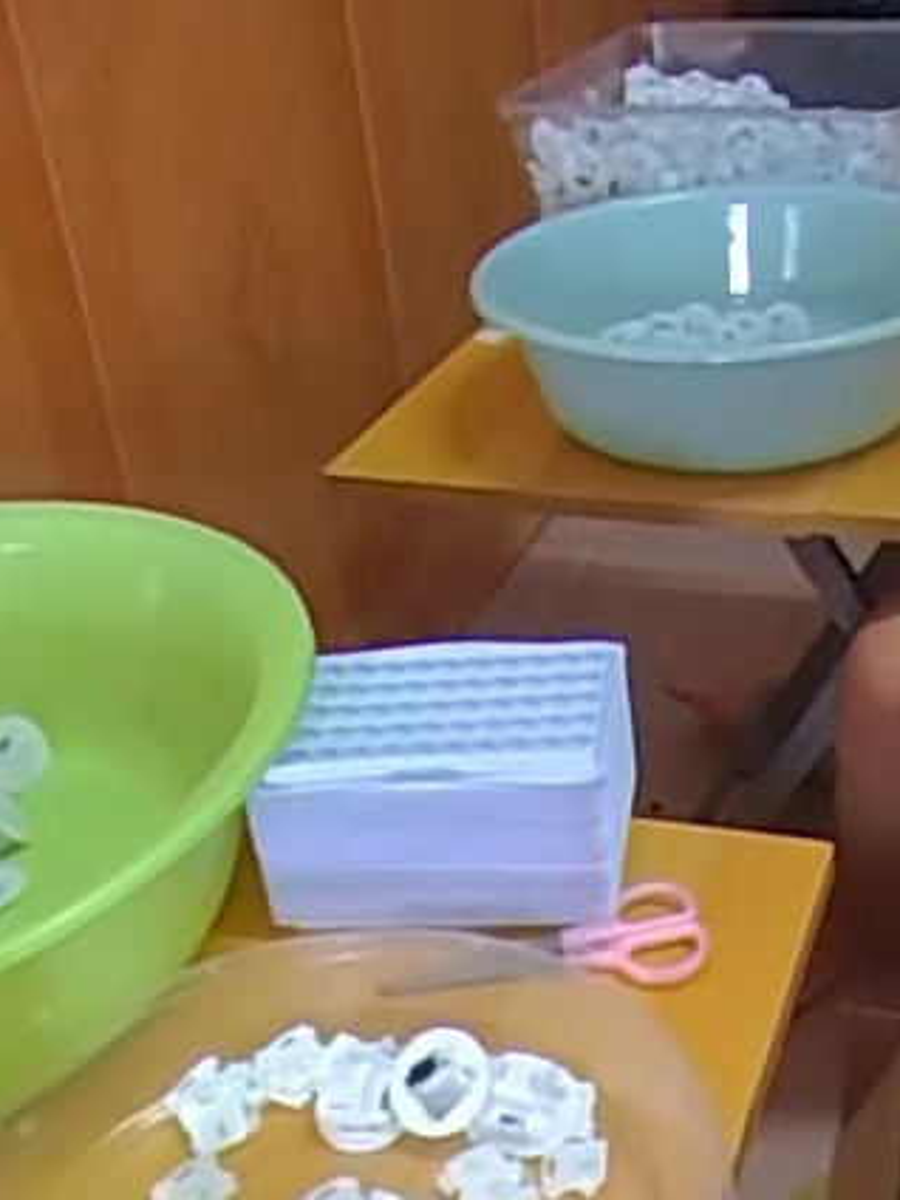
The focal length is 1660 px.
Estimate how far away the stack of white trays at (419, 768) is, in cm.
63.8
